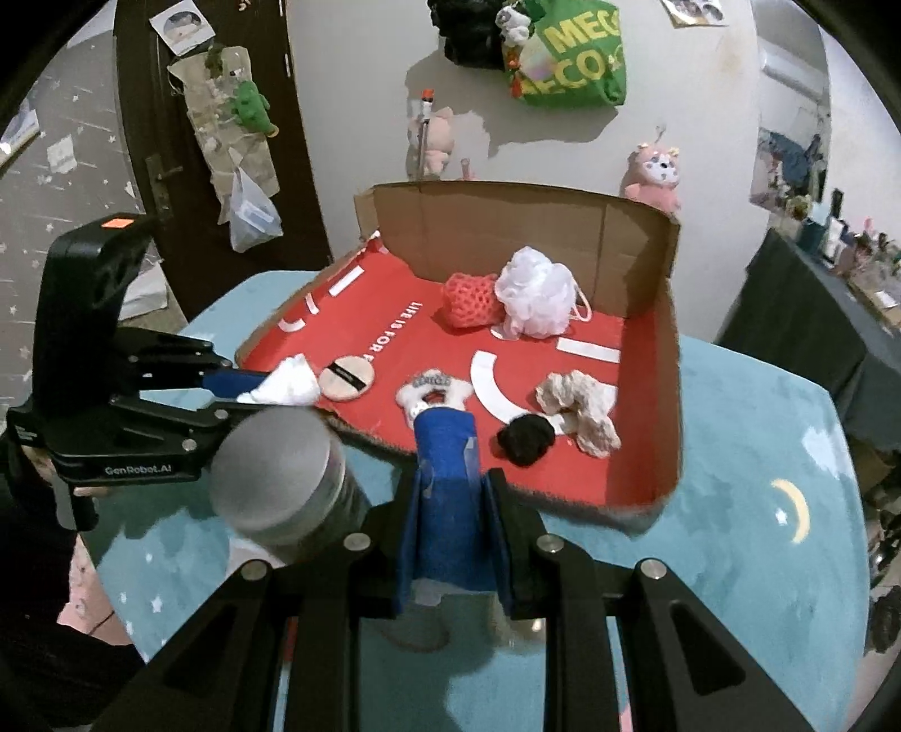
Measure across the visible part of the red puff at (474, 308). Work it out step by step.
Physical size ≈ 5.0 cm
Edge pixels: (474, 276), (474, 326)
Size in pixels = 326 − 276 = 50 px
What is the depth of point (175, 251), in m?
0.833
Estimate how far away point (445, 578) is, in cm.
8.5
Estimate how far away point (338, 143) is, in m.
1.122
